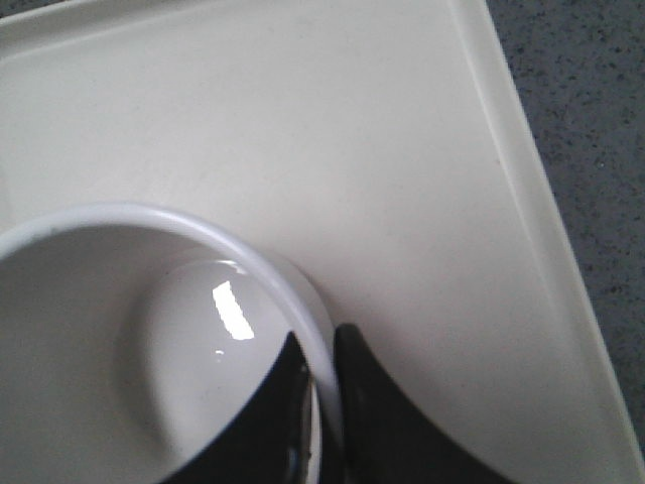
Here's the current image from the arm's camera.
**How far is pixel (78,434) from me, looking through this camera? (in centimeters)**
14.4

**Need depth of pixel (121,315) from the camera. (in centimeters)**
16.6

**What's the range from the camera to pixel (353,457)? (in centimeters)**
6.6

